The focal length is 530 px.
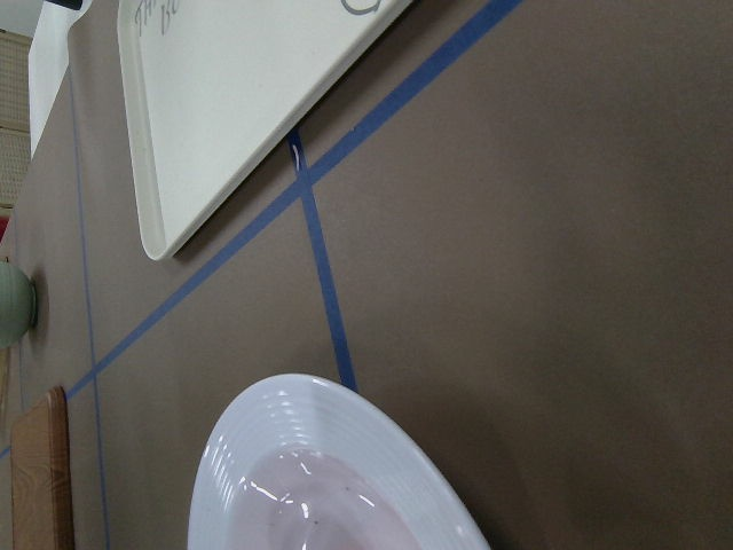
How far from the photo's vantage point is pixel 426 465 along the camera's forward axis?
16.5 centimetres

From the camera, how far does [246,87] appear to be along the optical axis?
321 millimetres

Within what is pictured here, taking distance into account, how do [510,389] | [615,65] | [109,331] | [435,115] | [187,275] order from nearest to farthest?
1. [615,65]
2. [510,389]
3. [435,115]
4. [187,275]
5. [109,331]

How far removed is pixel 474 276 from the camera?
19.6 centimetres

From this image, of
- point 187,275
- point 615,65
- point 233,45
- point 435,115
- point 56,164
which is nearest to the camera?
point 615,65

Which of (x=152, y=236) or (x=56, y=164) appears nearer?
(x=152, y=236)

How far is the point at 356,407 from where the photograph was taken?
7.45 inches

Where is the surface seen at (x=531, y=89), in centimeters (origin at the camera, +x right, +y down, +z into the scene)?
(5.6, -6.2, 18.0)

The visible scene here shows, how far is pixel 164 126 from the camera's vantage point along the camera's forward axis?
41.8cm

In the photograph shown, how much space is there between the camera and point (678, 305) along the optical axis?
0.475 ft

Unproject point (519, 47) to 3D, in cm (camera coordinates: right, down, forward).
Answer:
(5.3, -7.8, 18.4)

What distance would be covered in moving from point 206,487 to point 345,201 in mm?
162

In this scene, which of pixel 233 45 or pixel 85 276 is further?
pixel 85 276

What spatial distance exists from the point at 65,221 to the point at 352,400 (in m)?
0.60

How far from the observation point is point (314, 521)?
0.24 meters

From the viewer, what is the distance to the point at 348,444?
0.20 meters

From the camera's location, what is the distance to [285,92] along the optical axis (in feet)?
0.95

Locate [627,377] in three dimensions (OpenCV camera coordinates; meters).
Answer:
(0.076, 0.030, 0.155)

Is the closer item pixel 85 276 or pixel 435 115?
pixel 435 115

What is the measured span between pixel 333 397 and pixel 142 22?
0.42 meters

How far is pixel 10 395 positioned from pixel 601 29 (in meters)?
1.08

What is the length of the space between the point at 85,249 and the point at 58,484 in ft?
0.90

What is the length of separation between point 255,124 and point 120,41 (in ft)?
0.83
